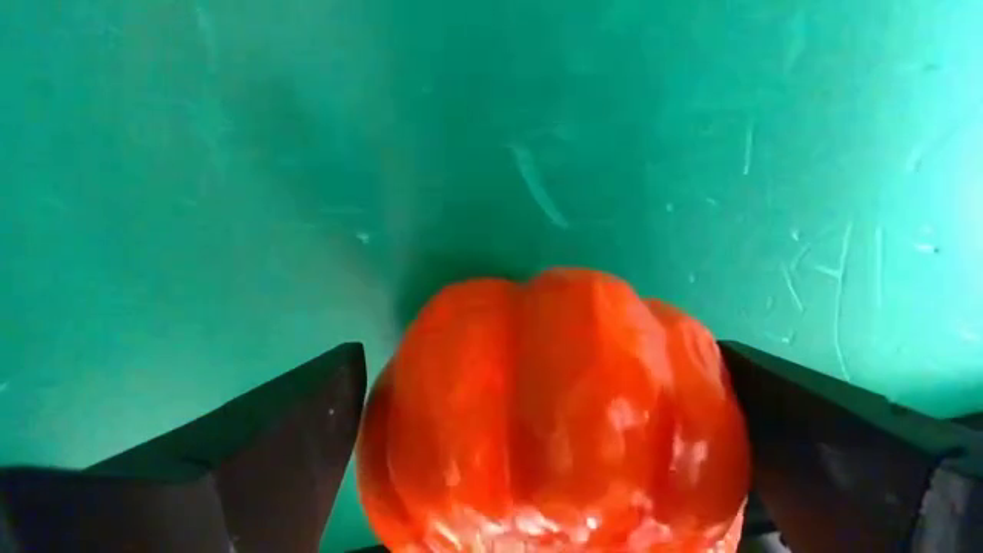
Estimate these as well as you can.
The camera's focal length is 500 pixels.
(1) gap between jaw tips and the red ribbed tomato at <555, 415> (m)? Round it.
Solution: 0.03 m.
